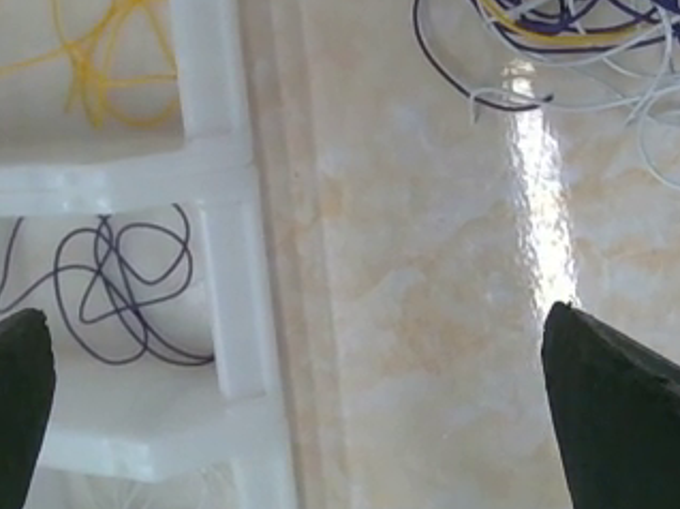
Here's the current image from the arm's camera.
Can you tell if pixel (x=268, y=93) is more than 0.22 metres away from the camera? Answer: yes
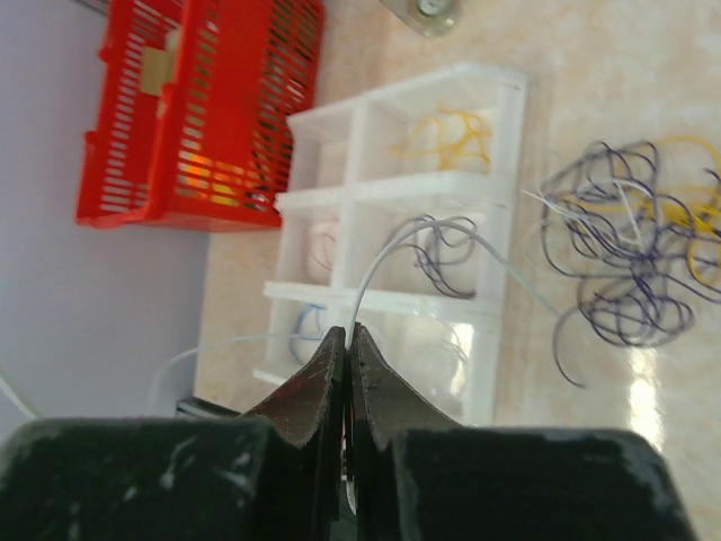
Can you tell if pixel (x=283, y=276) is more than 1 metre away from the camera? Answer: no
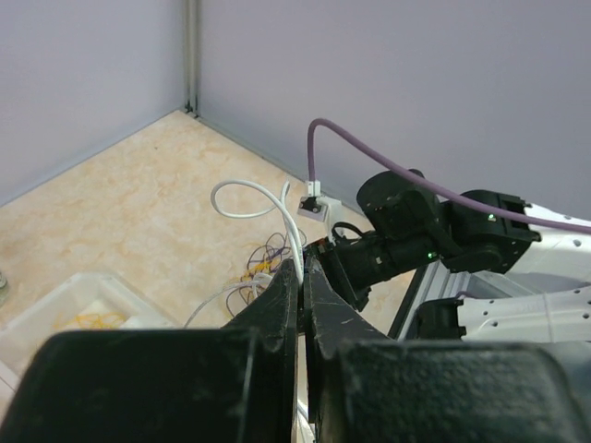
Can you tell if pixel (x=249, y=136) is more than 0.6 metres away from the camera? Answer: yes
